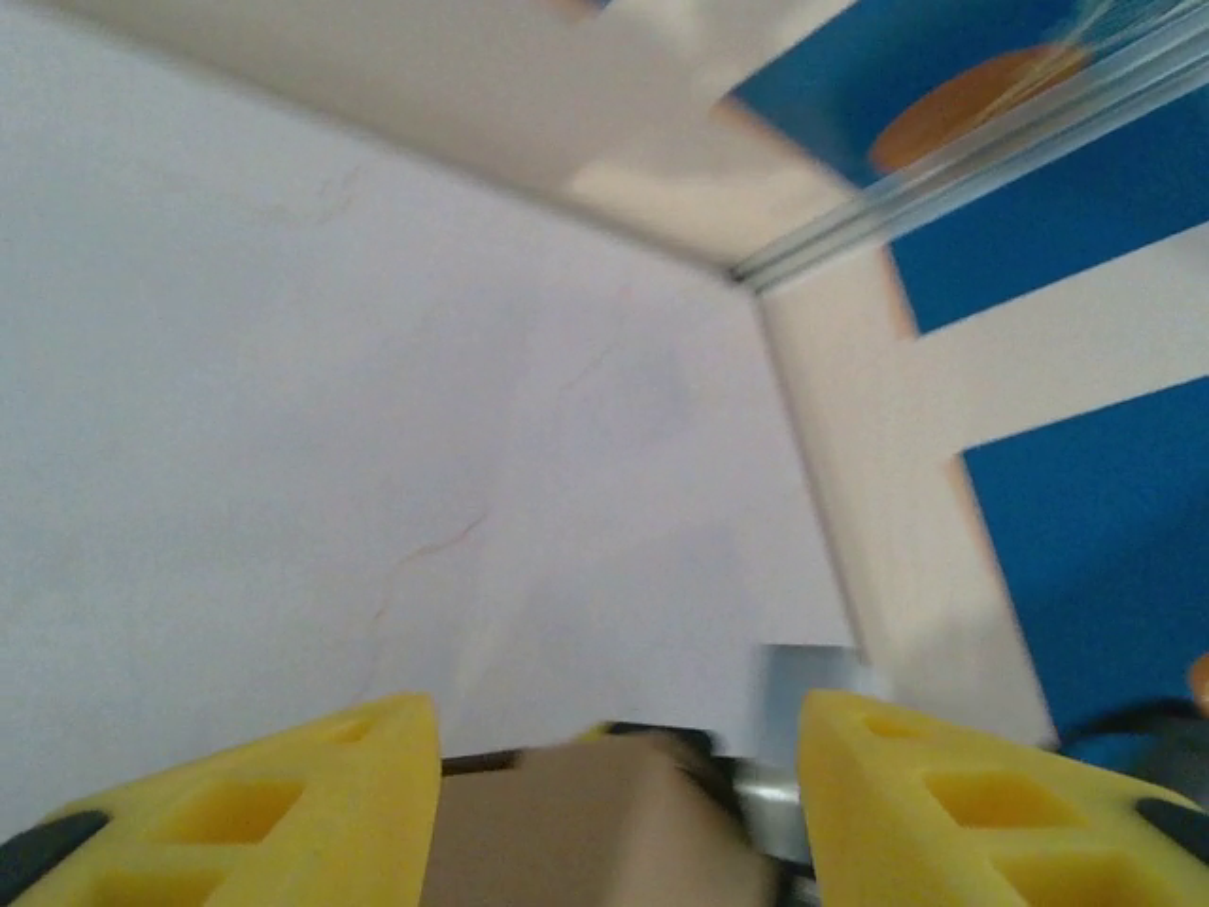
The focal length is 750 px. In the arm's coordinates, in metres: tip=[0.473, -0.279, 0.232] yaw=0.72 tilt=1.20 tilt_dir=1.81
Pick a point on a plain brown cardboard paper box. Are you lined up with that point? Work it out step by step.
Plain brown cardboard paper box: at (597, 822)
Going straight down, the gripper lands at: (56, 819)
Gap right in the image: about 0.064 m
Gap up in the image: about -0.006 m
Image right, in the arm's axes = (cos(yaw), sin(yaw)) = (cos(0.72), sin(0.72)) = (0.752, 0.659)
Image up, in the arm's axes = (-sin(yaw), cos(yaw)) = (-0.659, 0.752)
Move = gap right * image right + gap up * image up = 0.064 * (0.752, 0.659) + (-0.006) * (-0.659, 0.752) = (0.052, 0.038) m
Goal = tip + move = (0.473, -0.279) + (0.052, 0.038) = (0.525, -0.241) m
Length of the move = sqrt(0.052^2 + 0.038^2) = 0.064 m
Lined up (within 0.02 m)? 0.064 >= 0.02, so no
